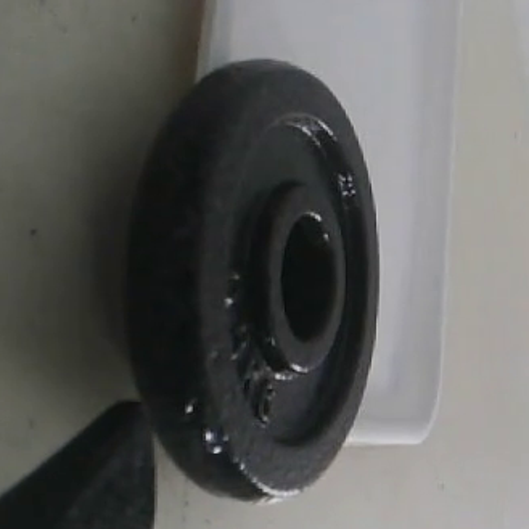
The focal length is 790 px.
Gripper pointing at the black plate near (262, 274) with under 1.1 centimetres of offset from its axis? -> No.
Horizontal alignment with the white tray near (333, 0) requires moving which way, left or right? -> Left.
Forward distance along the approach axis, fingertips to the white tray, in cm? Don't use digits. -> Fifteen centimetres.
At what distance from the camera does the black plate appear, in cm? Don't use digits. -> Fifteen centimetres.
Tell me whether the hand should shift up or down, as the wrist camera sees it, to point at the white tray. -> Up.
